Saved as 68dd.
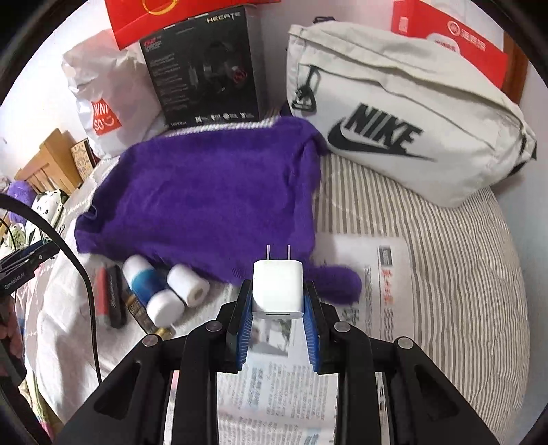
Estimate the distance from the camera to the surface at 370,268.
The camera is 19.1 centimetres from the surface at 370,268.
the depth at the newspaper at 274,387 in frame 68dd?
Depth: 14.3 centimetres.
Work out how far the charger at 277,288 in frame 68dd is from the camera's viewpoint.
10.2 centimetres from the camera.
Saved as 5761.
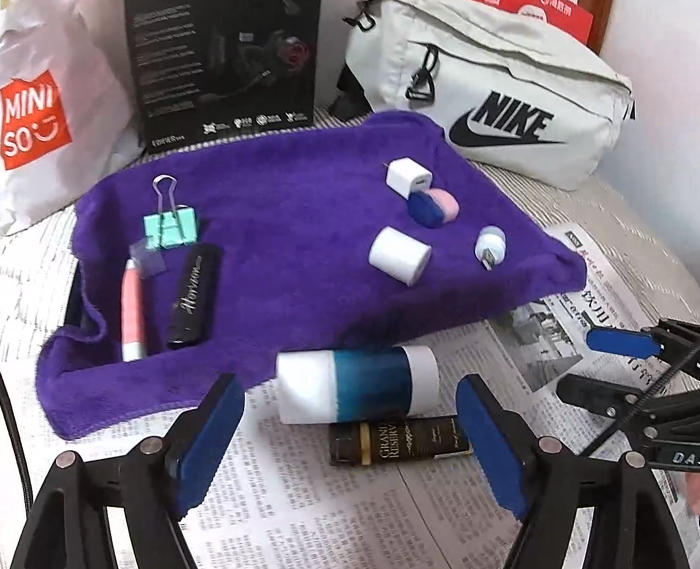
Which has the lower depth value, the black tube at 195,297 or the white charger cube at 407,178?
Should be the black tube.
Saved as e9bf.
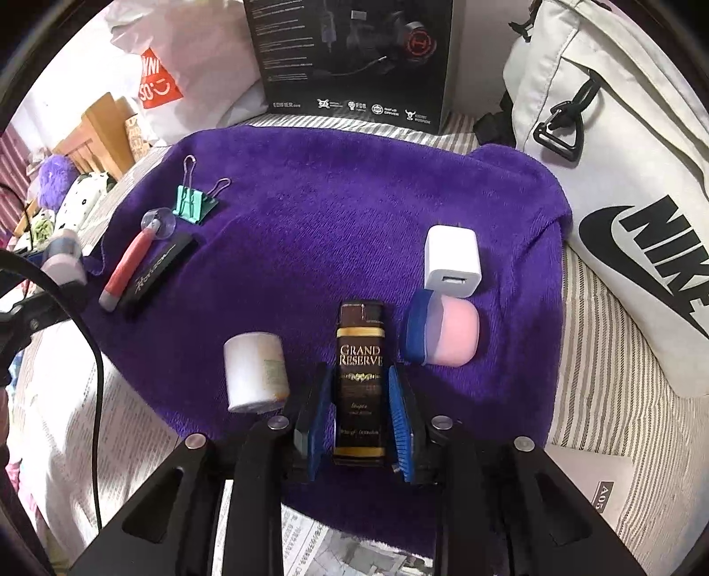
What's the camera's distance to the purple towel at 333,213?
It's roughly 17.7 centimetres from the lens.
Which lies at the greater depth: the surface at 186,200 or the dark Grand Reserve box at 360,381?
The surface at 186,200, I'd say.
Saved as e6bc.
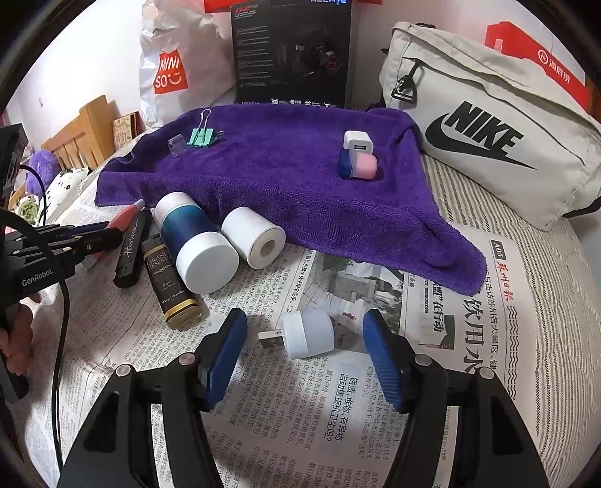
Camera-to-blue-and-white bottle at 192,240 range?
Roughly 11.5 centimetres from the viewpoint.
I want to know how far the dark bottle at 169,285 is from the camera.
Depth: 12.5 centimetres.
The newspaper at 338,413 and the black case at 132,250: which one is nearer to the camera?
The newspaper is the nearer one.
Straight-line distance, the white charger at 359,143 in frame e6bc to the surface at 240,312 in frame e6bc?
It comes to 19.5 centimetres.
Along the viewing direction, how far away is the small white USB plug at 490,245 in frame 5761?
Depth: 22.5 centimetres.
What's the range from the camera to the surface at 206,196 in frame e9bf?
The surface at 206,196 in frame e9bf sits about 17.8 centimetres away.
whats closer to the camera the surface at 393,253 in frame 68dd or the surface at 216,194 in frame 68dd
The surface at 393,253 in frame 68dd, by the look of it.
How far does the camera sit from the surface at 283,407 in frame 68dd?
Maybe 13.1 centimetres.
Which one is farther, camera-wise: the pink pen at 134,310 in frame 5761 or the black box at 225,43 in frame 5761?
The black box.
